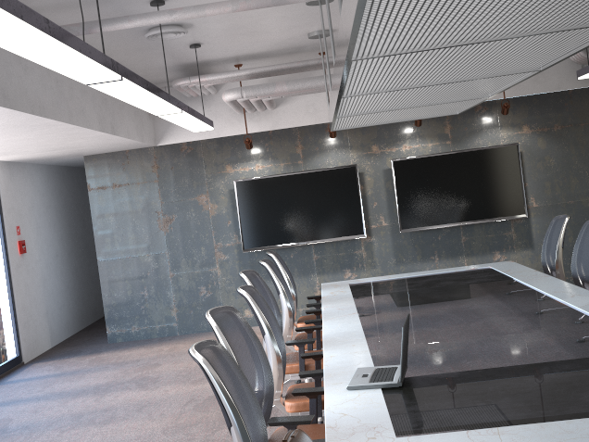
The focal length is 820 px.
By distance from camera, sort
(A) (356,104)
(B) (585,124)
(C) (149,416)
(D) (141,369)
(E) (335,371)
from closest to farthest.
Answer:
(E) (335,371)
(A) (356,104)
(C) (149,416)
(D) (141,369)
(B) (585,124)

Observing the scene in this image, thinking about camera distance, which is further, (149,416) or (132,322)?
(132,322)

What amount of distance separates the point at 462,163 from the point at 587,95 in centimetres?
180

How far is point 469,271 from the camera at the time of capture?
309 inches

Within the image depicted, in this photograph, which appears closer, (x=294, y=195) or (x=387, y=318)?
(x=387, y=318)

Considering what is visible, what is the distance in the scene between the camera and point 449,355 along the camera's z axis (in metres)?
4.42

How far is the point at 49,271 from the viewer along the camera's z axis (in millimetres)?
11474

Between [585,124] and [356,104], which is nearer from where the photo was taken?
[356,104]

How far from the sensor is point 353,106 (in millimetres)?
6430

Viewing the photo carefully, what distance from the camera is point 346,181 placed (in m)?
10.6

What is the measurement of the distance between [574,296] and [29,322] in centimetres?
716

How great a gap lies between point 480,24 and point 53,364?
25.6ft

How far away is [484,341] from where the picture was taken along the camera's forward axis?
4666 mm

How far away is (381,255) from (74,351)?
4199mm

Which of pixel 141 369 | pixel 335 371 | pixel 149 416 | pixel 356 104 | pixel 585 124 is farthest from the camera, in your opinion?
pixel 585 124

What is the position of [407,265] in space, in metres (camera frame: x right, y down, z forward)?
(1.47, 0.58, 10.78)

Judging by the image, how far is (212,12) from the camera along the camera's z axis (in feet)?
20.2

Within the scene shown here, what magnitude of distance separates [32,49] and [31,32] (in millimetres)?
314

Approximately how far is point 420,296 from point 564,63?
17.5ft

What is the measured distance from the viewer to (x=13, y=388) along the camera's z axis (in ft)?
28.5

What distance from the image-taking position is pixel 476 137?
10695 millimetres

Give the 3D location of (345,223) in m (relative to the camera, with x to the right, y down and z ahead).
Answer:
(0.66, 0.04, 10.66)

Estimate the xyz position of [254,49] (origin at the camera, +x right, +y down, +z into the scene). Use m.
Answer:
(-0.46, -1.93, 9.22)
